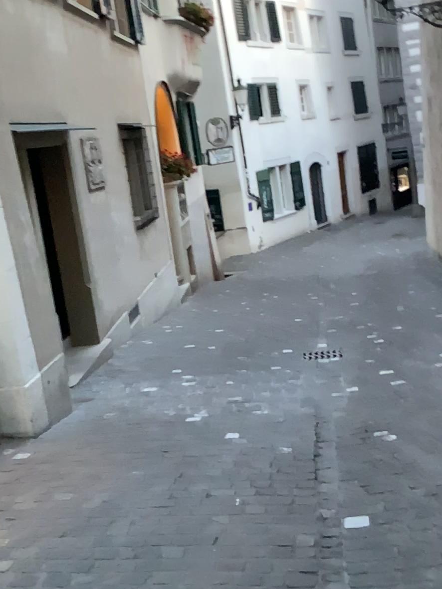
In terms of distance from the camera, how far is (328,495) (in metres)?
3.61

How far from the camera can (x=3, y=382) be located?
5031 millimetres

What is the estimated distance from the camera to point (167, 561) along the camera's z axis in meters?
3.10

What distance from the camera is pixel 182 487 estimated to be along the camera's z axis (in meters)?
3.88

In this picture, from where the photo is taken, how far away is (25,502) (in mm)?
3837

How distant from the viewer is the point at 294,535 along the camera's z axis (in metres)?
3.23

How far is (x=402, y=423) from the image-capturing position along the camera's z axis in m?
4.46

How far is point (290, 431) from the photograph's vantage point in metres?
4.62
